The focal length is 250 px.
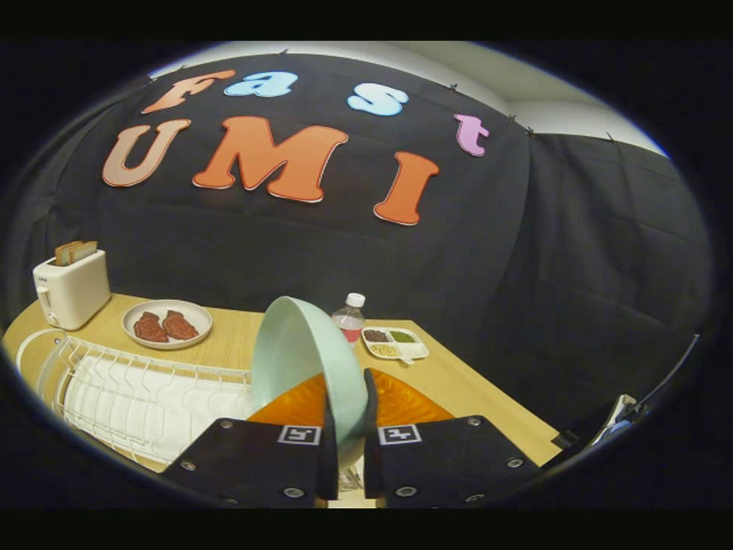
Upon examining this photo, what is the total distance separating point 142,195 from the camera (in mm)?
422

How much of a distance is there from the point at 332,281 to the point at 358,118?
52.7cm

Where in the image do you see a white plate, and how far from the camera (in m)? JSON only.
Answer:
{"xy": [166, 323], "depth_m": 0.363}

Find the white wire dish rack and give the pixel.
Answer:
(137, 389)

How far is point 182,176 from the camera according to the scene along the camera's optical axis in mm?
453

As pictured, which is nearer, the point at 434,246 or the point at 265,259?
the point at 265,259

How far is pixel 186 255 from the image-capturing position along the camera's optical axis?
1.711ft

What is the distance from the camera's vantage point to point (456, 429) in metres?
0.07

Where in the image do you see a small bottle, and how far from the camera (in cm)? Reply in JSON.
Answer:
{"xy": [350, 315], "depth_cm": 40.8}

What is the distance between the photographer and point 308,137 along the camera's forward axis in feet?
1.73

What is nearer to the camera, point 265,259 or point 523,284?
point 265,259

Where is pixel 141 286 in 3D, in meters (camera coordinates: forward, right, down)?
(0.488, -0.624, 0.027)

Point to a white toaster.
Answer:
[70, 289]

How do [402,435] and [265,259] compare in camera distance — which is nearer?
[402,435]

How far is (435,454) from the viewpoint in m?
0.05

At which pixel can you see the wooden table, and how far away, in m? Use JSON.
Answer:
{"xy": [458, 382], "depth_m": 0.481}

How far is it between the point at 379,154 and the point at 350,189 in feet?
0.47

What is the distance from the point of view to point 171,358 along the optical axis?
294mm

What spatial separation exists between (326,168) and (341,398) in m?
0.61

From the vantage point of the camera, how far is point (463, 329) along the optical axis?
34.56 inches

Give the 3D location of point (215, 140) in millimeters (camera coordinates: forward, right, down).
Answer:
(450, -360, -395)

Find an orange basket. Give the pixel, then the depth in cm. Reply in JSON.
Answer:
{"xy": [408, 400], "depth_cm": 9.7}

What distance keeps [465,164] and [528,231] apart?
1.214 ft
